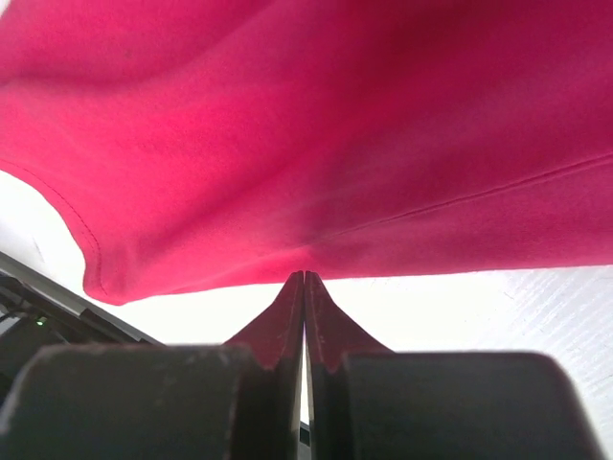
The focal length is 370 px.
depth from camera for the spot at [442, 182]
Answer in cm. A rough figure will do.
11 cm.
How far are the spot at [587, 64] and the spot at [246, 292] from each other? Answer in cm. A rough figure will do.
17 cm.
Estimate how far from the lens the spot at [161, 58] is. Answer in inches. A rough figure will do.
5 in.
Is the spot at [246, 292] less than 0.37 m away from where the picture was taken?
Yes.
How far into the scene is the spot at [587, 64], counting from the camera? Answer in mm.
78 mm.
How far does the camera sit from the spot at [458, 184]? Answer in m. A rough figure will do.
0.11 m.
